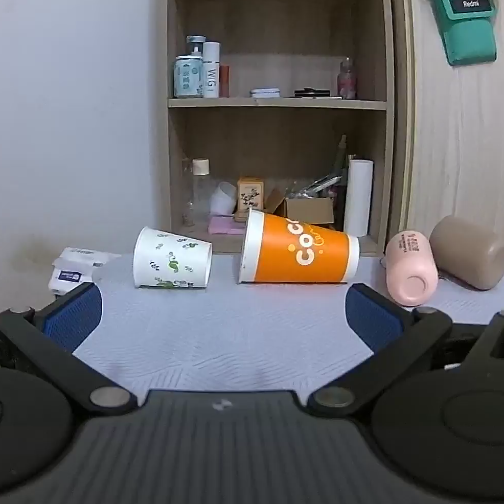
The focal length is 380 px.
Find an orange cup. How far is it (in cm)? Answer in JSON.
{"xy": [281, 249], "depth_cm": 41.6}
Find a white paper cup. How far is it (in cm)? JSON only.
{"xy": [167, 259], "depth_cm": 40.9}
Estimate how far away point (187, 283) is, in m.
0.419
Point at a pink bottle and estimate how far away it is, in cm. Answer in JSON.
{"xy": [412, 275], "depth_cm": 36.1}
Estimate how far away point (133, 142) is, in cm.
112.8
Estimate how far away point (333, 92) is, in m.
0.982
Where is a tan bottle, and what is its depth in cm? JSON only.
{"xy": [468, 252], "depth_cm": 39.6}
